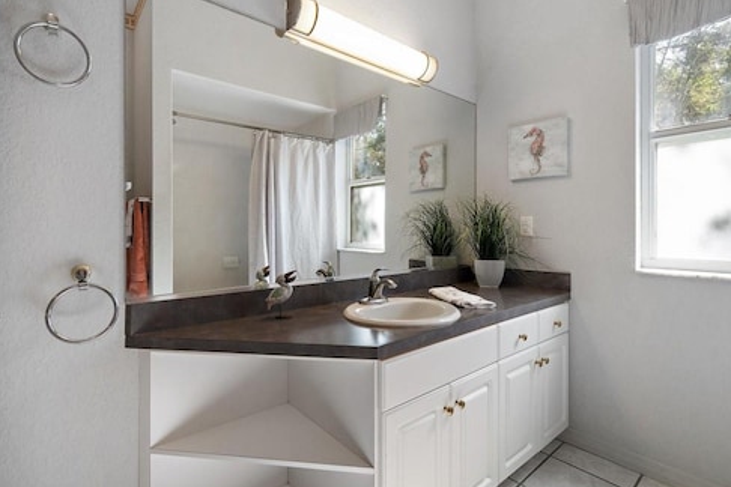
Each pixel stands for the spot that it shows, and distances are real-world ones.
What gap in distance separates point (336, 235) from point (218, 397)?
78cm

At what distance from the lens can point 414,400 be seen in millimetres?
1124

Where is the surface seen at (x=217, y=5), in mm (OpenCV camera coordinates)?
(-519, -831, 1139)

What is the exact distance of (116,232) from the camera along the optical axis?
99 centimetres

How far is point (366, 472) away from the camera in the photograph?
104cm

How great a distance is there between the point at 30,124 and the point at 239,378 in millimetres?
1006

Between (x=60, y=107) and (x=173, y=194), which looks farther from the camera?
(x=173, y=194)

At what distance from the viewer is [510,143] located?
2083 mm

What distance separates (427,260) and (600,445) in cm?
119

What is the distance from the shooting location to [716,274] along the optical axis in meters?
1.61

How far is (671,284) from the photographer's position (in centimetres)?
168

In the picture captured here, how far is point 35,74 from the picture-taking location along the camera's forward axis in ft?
2.71

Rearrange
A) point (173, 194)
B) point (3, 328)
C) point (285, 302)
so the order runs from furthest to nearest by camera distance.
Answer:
point (285, 302) → point (173, 194) → point (3, 328)

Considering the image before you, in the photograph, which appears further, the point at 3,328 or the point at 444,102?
the point at 444,102

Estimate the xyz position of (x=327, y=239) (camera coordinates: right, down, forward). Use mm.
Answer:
(-180, -23, 1560)

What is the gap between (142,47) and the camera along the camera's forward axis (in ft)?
3.29

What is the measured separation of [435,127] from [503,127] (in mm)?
431

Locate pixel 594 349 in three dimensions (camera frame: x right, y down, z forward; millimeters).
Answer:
(1113, 511, 1898)

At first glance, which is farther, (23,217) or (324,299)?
(324,299)

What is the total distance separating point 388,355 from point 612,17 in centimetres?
192

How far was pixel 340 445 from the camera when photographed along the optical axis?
3.73ft

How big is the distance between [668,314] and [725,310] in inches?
6.9

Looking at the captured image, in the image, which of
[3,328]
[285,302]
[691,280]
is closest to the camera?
[3,328]
